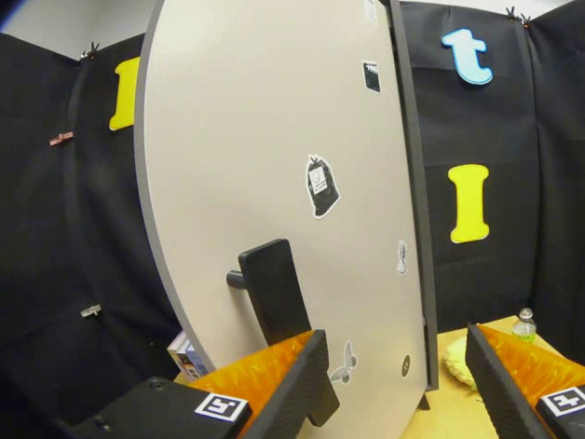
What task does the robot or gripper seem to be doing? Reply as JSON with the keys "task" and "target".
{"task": "reaching to grasp a handle, probably to open or close a door", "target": "black handle on the light-coloured panel"}

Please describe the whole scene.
A gripper with orange pads is in front of a large light-coloured panel that has a black handle and several stickers. Black cloth hangs behind it, decorated with yellow and blue letter-like shapes. A yellowish surface below holds a few items, including a clear bottle.

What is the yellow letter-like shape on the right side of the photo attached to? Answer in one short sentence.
It is on the black cloth hanging behind the panel.

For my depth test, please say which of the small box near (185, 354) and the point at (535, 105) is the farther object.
The point at (535, 105).

